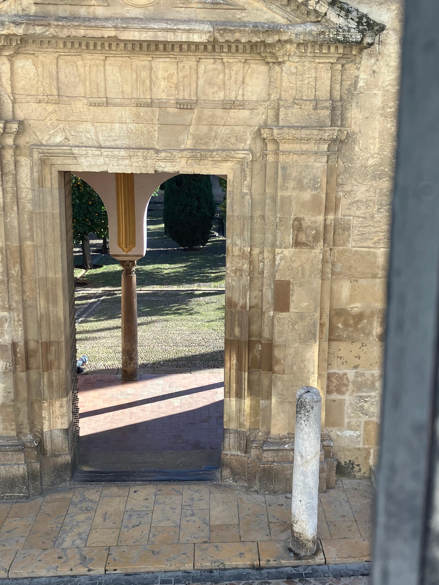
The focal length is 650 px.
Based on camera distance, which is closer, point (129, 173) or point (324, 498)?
point (324, 498)

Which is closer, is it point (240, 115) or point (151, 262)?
point (240, 115)

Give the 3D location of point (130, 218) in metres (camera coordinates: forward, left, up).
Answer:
(10.12, 1.37, 1.14)

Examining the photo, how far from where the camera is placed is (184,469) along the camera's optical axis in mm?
7523

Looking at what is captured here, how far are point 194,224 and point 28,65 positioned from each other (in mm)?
18898

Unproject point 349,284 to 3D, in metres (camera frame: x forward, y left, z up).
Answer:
(6.65, -1.34, 0.08)

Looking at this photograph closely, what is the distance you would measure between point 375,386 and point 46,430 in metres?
3.49

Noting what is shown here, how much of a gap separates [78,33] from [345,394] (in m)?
4.40

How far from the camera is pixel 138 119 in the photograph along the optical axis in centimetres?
624

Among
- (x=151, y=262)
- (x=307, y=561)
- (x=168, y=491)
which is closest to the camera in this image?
(x=307, y=561)

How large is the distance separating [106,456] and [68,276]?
2343mm

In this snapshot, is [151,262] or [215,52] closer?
[215,52]

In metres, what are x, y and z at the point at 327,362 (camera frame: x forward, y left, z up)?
(6.79, -1.13, -0.73)

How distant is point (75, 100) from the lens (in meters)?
6.17

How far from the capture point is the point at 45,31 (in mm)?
5790

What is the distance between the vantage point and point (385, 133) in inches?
249

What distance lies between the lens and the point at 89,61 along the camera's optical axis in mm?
6072

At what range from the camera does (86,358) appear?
11655mm

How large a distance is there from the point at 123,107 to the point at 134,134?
0.27 m

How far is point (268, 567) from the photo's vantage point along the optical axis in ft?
18.8

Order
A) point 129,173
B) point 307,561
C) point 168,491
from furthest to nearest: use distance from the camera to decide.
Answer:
point 129,173
point 168,491
point 307,561

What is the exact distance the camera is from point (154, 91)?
6.17 meters

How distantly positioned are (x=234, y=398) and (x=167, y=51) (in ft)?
11.5
